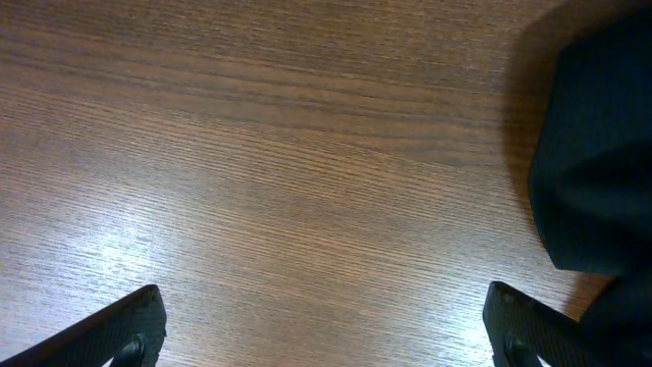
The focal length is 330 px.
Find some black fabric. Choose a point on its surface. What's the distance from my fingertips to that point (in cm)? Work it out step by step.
Where the fingertips would meet: at (323, 301), depth: about 9.5 cm
Black fabric: at (592, 163), depth: about 15.6 cm
Forward = object depth - fingertip depth = 15.6 - 9.5 = 6.1 cm
Right of the fingertips: about 12.7 cm
Down from the fingertips: about -4.3 cm
Straight-line distance = sqrt(forward^2 + right^2 + down^2) = sqrt(6.1^2 + 12.7^2 + (-4.3)^2) = 14.7 cm
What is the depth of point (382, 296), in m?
0.198
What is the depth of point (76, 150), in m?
0.191
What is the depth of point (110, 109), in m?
0.182
